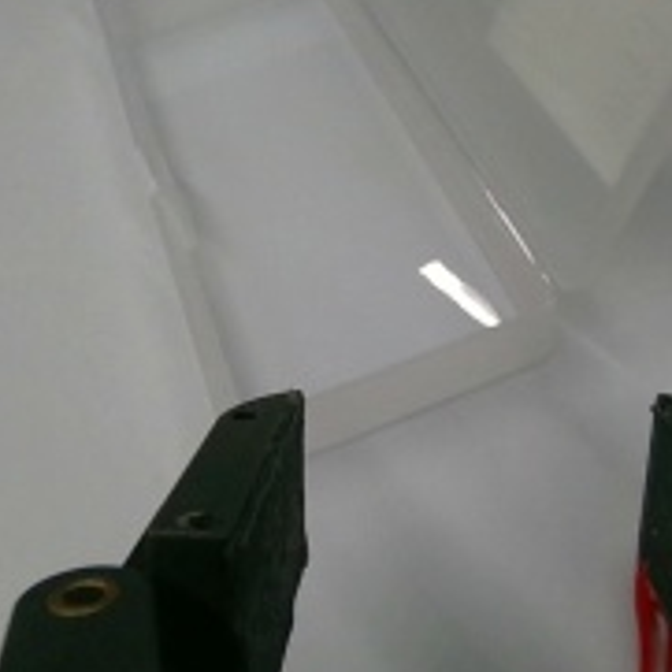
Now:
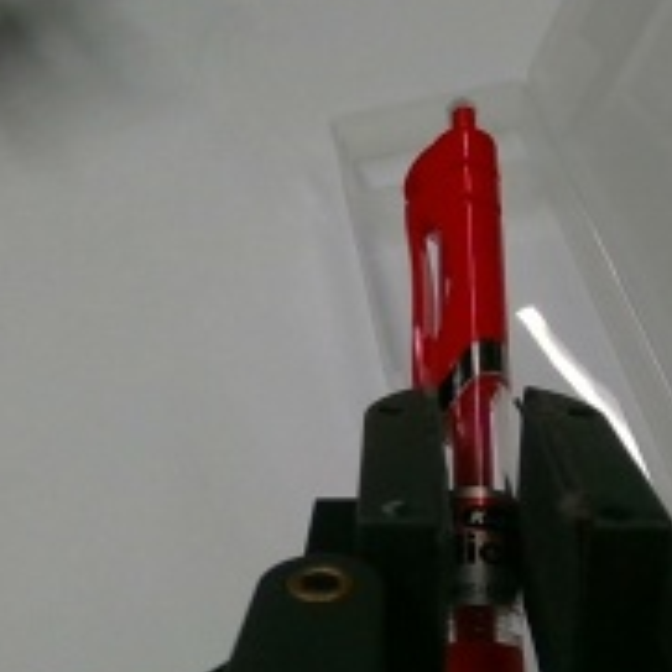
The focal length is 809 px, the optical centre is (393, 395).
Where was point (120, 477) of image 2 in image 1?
out of view
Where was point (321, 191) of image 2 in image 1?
[83, 21]
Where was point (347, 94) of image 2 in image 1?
out of view
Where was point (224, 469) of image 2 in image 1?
out of view
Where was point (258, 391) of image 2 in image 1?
[21, 208]
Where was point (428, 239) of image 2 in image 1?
moved
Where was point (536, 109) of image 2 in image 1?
out of view
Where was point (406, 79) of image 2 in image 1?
out of view
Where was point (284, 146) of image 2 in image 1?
out of view
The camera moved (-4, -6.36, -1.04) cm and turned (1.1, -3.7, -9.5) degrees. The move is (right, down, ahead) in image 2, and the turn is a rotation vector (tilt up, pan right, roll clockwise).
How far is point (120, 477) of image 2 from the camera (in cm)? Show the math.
Same point in image 1: out of view, so can't triangulate
Estimated depth ≈ 23.5 cm
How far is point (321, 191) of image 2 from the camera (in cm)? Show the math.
Same point in image 1: (83, 21)
Lens distortion: small
Without the rotation = (83, 21) rotated by (-1.1, 3.7, 9.5) degrees = (206, 6)
Disparity in y = 6 - 191 = -185 px
Pixels from centre = 6 - 395 = -389 px
Depth = (focal length · move down - pixels from centre · move ahead) / disparity = (809 · (-6.36) - (-389) · (-1.04)) / (-185) = (-5145.24 - 404.56) / (-185) = -5549.8 / (-185) = 30.0 cm
